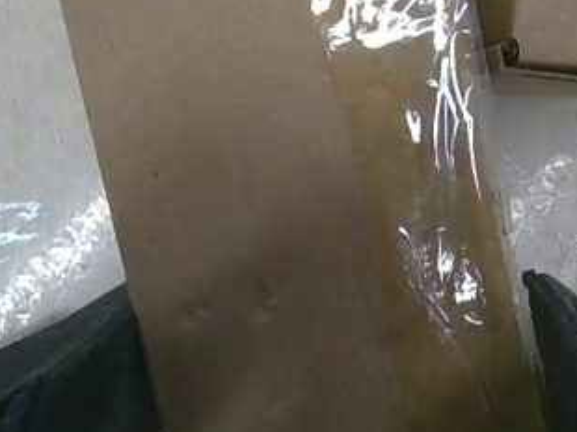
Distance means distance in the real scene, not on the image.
Measured point to point, the spot at pixel (214, 123) and the spot at pixel (570, 310) are 2.5 in apart.
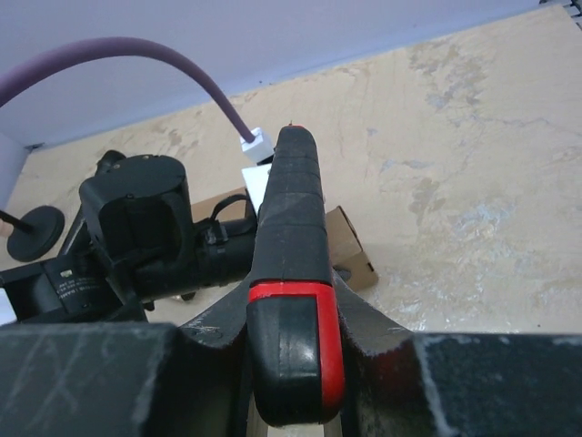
Measured point to point, the spot at pixel (404, 107) and the spot at pixel (205, 219) are 15.6 in apart.
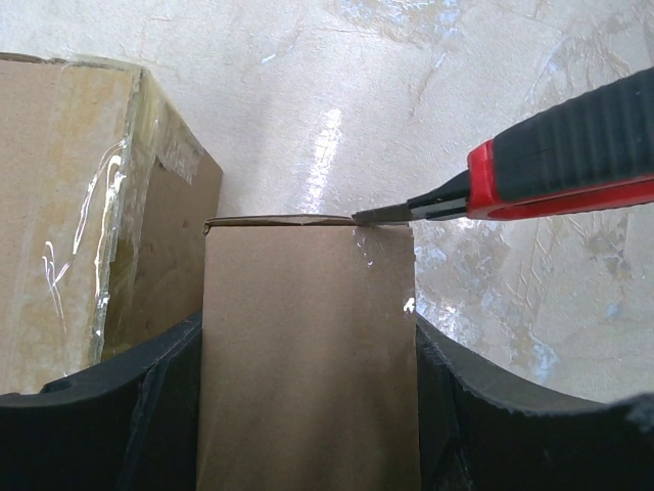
Measured point to point, the spot at pixel (94, 472) and the spot at pixel (400, 267) are 3.2 in apart.
